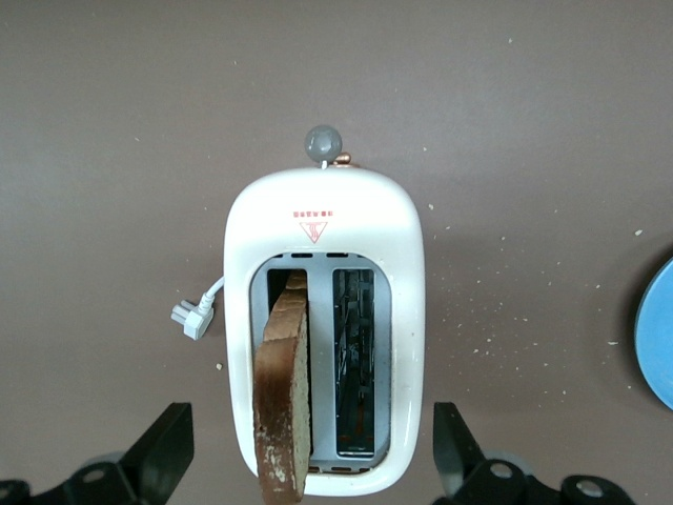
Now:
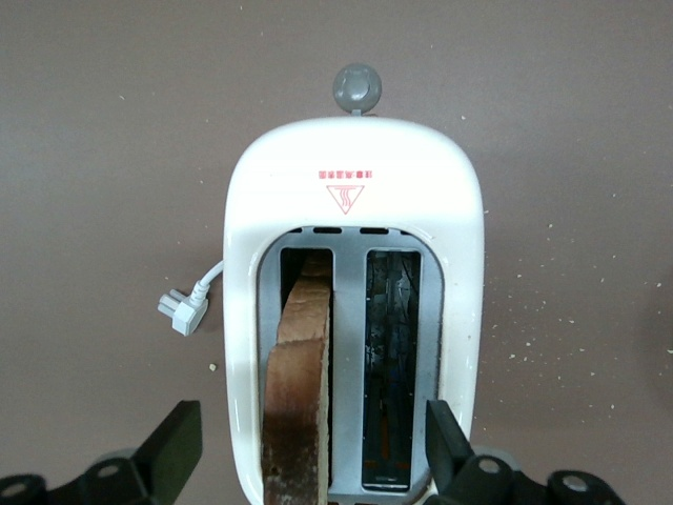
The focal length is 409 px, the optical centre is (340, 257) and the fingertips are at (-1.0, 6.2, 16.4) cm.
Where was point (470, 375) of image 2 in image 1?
[417, 365]
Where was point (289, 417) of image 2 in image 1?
[271, 392]
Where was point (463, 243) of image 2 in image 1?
[405, 262]
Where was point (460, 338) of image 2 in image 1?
[405, 335]
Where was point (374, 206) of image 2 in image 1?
[336, 237]
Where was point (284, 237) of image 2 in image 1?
[269, 261]
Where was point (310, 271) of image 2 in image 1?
[293, 285]
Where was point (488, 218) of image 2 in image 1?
[450, 234]
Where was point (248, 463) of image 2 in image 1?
[244, 427]
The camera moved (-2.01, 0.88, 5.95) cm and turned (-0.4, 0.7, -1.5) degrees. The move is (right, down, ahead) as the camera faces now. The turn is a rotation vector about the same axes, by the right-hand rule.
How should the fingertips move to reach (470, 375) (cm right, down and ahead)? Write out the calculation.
Same point in image 1: (417, 365)
Lens distortion: small
Without the rotation = (417, 365) rotated by (0.4, -0.7, 1.5) degrees = (409, 364)
Disparity in x = 409 − 470 = -61 px
Pixels from centre = 409 − 340 = 69 px
Depth = (focal length × move right − pixels from centre × move ahead) / disparity = (409 × (-2.01) − 69 × 5.95) / (-61) = (-822.09 − 410.55) / (-61) = -1232.64 / (-61) = 20.2 cm
Right of the camera = (x − centre x) × depth / focal length = (470 − 340) × 20.2 / 409 = 6.4 cm
Down from the camera = (y − centre y) × depth / focal length = (375 − 257) × 20.2 / 409 = 5.8 cm
Offset = (right, down, depth) − fingertips = (6.4, 5.8, 20.2) − (-1.0, 6.2, 16.4) = (7.4, -0.4, 3.8) cm
Between the fingers? no
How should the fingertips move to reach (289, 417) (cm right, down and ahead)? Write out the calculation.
Same point in image 1: (271, 392)
Lens distortion: small
Without the rotation = (271, 392) rotated by (0.4, -0.7, 1.5) degrees = (263, 387)
Disparity in y = 387 − 417 = -30 px
Pixels from centre = 387 − 257 = 130 px
Depth = (focal length × move down − pixels from centre × move ahead) / disparity = (409 × 0.88 − 130 × 5.95) / (-30) = (359.92 − 773.5) / (-30) = -413.58 / (-30) = 13.8 cm
Right of the camera = (x − centre x) × depth / focal length = (289 − 340) × 13.8 / 409 = -1.7 cm
Down from the camera = (y − centre y) × depth / focal length = (417 − 257) × 13.8 / 409 = 5.4 cm
Offset = (right, down, depth) − fingertips = (-1.7, 5.4, 13.8) − (-1.0, 6.2, 16.4) = (-0.7, -0.8, -2.6) cm
Between the fingers? maybe
